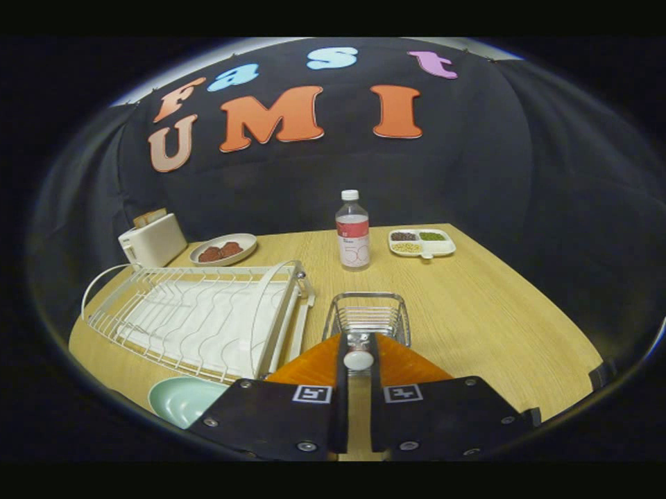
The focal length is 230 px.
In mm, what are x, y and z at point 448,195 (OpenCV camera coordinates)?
(358, -199, 631)

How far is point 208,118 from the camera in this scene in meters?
0.533

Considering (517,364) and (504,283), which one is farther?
(504,283)

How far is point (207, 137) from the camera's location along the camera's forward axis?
1.860 ft

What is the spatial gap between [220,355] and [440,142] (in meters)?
0.780

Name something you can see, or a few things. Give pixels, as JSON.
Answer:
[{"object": "pale green plate", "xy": [180, 400]}, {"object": "spoon", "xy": [358, 359]}, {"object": "toaster", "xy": [152, 239]}, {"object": "white wire dish rack", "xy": [200, 319]}, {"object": "clear bottle", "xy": [352, 231]}, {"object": "small wire basket", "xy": [368, 313]}]

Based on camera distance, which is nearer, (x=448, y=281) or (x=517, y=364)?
(x=517, y=364)

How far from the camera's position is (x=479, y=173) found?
0.584 meters

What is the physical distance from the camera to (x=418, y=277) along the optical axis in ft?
1.364

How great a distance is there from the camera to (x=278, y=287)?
0.408 m

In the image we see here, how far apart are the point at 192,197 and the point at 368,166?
1.933 ft

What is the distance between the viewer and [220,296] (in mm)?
391

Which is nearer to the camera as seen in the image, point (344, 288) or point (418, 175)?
point (344, 288)

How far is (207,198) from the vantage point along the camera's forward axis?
0.662 metres

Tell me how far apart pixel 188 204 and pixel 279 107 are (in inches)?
18.73

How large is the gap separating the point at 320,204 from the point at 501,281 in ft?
1.753

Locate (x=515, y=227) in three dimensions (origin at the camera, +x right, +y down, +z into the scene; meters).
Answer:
(0.676, -0.104, 0.649)

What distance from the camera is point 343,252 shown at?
0.443 meters
